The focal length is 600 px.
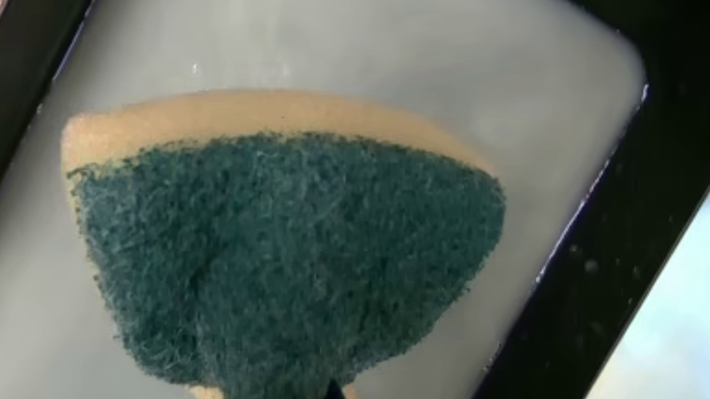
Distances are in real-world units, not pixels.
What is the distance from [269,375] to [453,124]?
5.50 inches

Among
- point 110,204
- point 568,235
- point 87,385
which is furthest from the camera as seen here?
point 568,235

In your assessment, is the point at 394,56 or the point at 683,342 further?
the point at 683,342

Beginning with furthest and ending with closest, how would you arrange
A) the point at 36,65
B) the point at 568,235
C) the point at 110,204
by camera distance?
the point at 568,235
the point at 36,65
the point at 110,204

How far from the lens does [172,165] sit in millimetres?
67

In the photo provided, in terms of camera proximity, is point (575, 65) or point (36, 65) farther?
point (575, 65)

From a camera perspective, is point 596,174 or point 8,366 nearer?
point 8,366

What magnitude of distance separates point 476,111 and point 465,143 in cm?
1.1

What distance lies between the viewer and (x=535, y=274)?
213 mm

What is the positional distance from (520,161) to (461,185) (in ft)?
0.441

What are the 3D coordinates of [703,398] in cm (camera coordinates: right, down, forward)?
(12.7, 7.3, 23.4)

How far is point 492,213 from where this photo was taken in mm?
84

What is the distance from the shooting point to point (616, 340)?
6.99 inches

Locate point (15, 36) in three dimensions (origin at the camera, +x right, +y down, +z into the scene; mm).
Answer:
(-88, -42, 146)

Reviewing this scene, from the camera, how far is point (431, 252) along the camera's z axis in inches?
3.25

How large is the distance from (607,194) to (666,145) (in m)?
0.023

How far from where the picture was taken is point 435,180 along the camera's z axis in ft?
0.256

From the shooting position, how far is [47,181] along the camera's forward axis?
178mm

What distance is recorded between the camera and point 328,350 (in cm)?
8.1

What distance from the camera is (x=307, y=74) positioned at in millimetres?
191

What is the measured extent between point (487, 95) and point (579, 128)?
34 mm

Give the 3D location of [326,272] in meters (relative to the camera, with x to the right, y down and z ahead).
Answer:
(-0.004, 0.009, 0.077)
